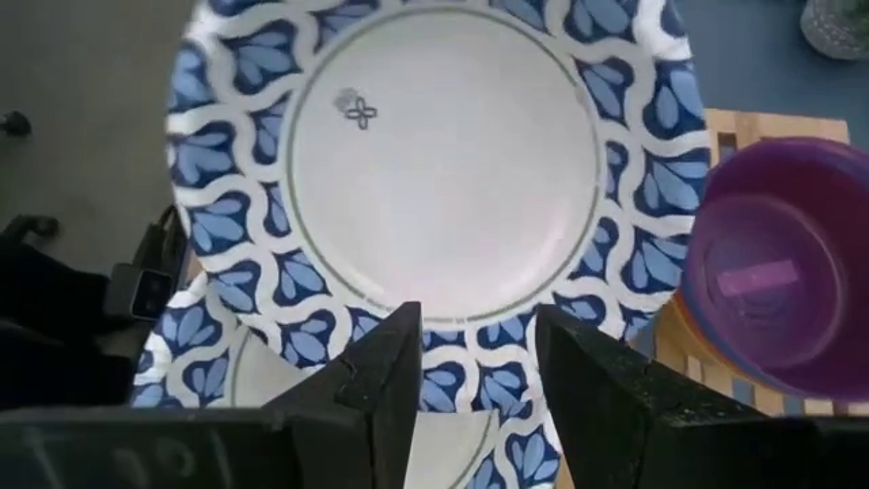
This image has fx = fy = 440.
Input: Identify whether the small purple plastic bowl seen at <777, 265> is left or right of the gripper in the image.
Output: Right, no doubt.
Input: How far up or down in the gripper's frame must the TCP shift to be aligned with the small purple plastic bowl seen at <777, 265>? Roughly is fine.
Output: Go 3 cm down.
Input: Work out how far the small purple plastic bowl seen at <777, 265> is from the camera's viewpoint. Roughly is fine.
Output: Its depth is about 22 cm.
